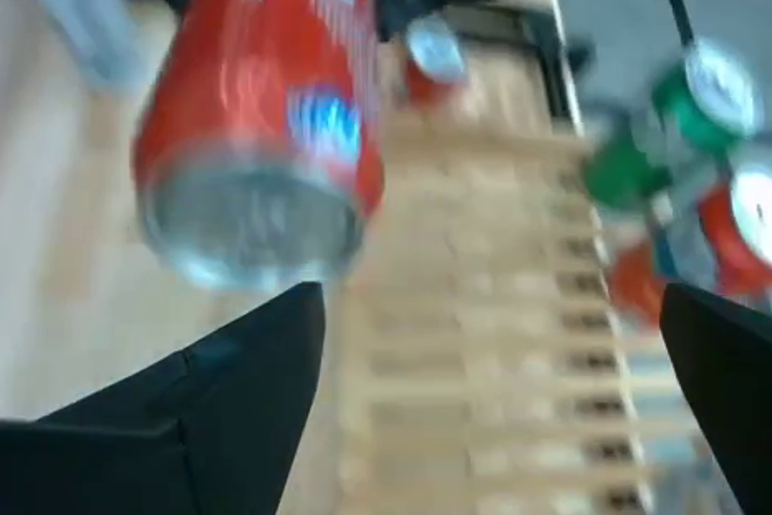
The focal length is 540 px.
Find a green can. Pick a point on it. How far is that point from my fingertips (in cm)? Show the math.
Where the fingertips would meet: pixel (510, 310), depth ≈ 10.9 cm
Green can: pixel (701, 116), depth ≈ 30.4 cm
Forward = object depth − fingertip depth = 30.4 − 10.9 = 19.5 cm
Right of the fingertips ≈ 12.7 cm
Down from the fingertips ≈ -7.6 cm
Straight-line distance = √(forward² + right² + down²) = √(19.5² + 12.7² + (-7.6)²) = 24.5 cm
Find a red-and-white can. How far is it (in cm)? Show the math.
Pixel: (734, 247)
Edges: (682, 214), (741, 296)
Size in pixels = √((741 − 682)² + (296 − 214)²) = 101 px
Real size ≈ 5.3 cm
Distance = focal length × real size ÷ size in pixels = 540 × 5.3 ÷ 101 = 28.3 cm
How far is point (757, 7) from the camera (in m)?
2.414
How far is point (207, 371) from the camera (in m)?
0.068
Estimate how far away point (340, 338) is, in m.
0.471
